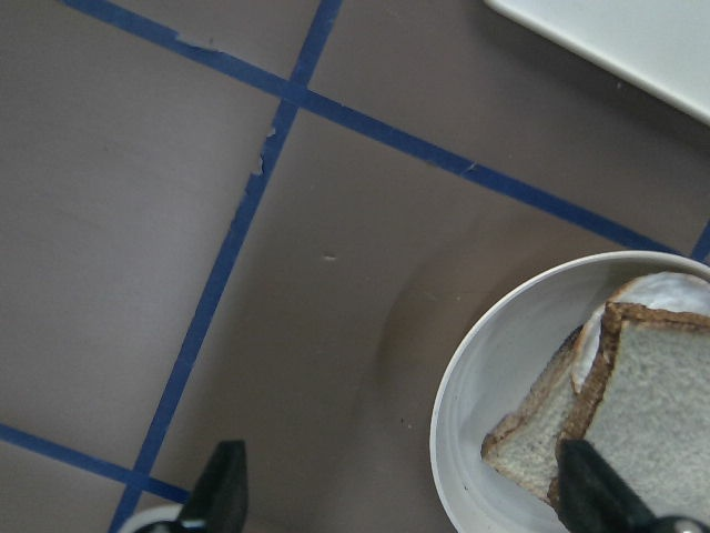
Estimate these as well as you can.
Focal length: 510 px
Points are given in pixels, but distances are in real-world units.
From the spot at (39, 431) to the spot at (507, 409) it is 26.4 centimeters.
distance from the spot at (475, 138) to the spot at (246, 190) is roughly 12.1 centimeters
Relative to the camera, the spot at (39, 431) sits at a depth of 28.9 centimeters.
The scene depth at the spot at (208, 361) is 28.4 centimeters.
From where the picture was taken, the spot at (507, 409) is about 28.8 centimeters away.
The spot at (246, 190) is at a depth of 26.5 centimeters.
